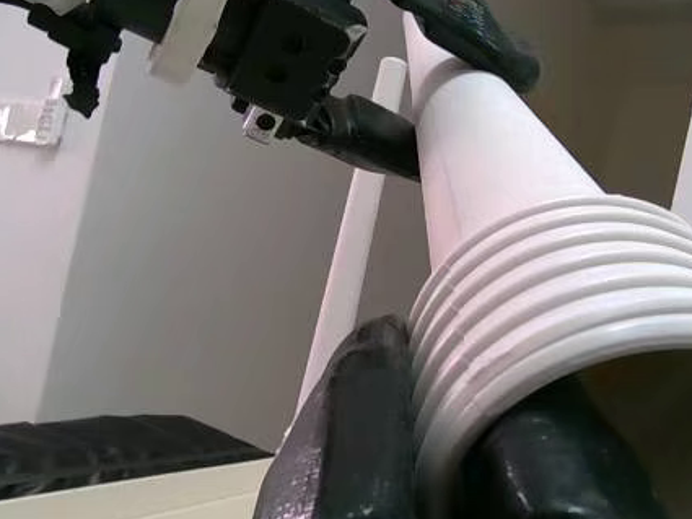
Query: How far is point [541, 352] to point [383, 143]? (Unit: centimeters)
Result: 18.2 cm
Query: What distance is point [684, 252] from the camera at? (Unit: centimeters)
Result: 6.9 cm
Query: How far is point [271, 119] from where the picture was taken? (Unit: centimeters)
Result: 19.8 cm
Query: From point [547, 311], how far is point [487, 348]? (Unit: centimeters)
Result: 0.7 cm
Query: Which one's further back, point [541, 352] or point [383, 143]?
Result: Point [383, 143]
Query: Point [487, 348] is how far from the camera? (Unit: centimeters)
Result: 6.5 cm
Query: Looking at this photo, what's the depth of point [450, 510]? (Unit: centimeters)
Result: 6.6 cm
Query: Determine whether point [547, 311] is located at a distance greater than 8 cm from the camera. Write 1 for yes and 0 for no.
Result: 0
